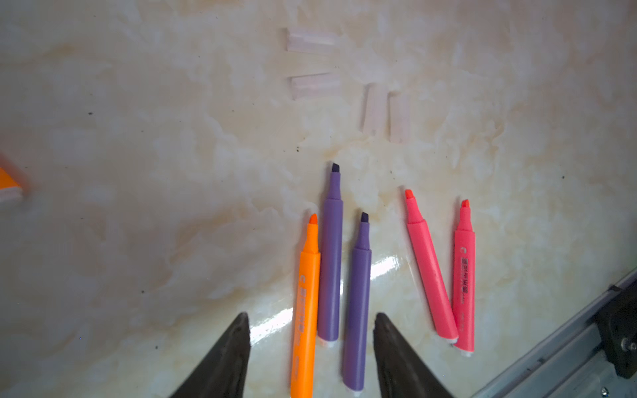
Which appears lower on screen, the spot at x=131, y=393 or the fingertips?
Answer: the spot at x=131, y=393
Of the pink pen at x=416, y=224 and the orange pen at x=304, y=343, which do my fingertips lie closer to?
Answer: the orange pen
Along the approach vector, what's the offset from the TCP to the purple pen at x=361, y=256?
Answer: 68 mm
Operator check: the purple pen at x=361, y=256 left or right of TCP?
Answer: right
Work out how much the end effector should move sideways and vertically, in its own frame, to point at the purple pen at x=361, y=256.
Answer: 38 mm right; 23 mm down
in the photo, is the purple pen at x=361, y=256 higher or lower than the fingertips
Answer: higher
